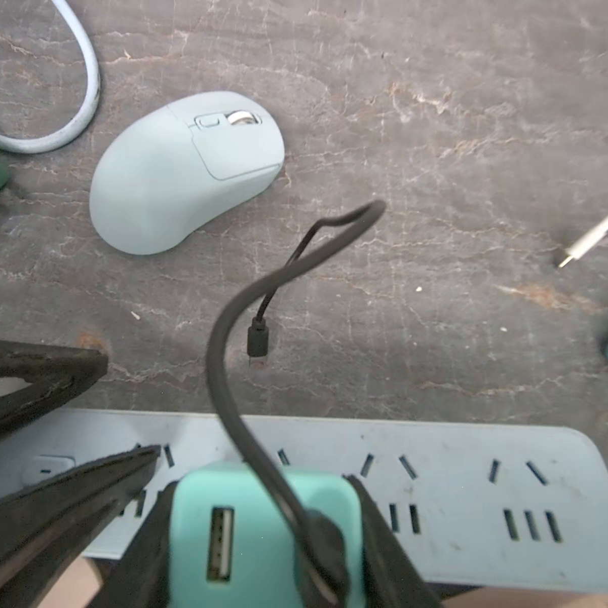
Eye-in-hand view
If pixel rows were numbered from the bottom of the photo upward, which of the teal plug block at (232, 543) or the pale blue wireless mouse would sit on a lower-numbered row?

the teal plug block

Compared with the teal plug block at (232, 543), does the pale blue wireless mouse have more room between it and the photo's bottom edge?

yes

If a pan meant to centre the pale blue wireless mouse went the right way but far too far, which edge of the view would the pale blue wireless mouse drift toward, left or right?

right

